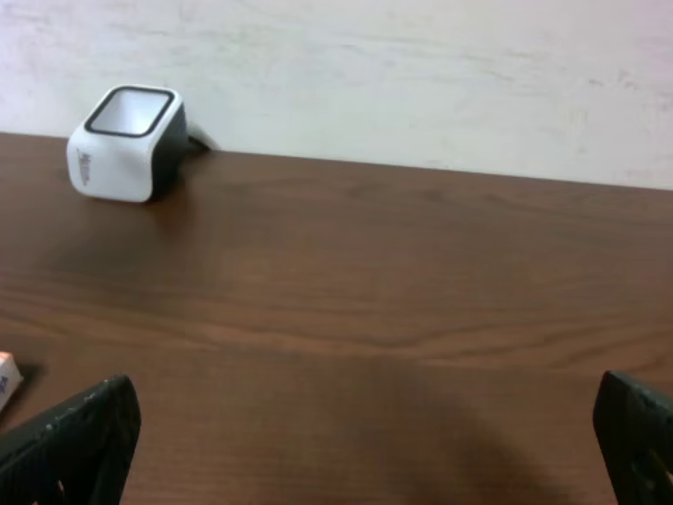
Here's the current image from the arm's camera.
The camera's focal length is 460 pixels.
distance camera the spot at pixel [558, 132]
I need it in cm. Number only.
56

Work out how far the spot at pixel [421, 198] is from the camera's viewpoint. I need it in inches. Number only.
21

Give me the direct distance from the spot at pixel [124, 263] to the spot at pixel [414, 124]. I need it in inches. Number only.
15

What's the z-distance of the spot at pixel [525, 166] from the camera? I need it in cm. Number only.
59

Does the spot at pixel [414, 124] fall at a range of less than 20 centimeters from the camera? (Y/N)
N

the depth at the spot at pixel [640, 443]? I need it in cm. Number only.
8

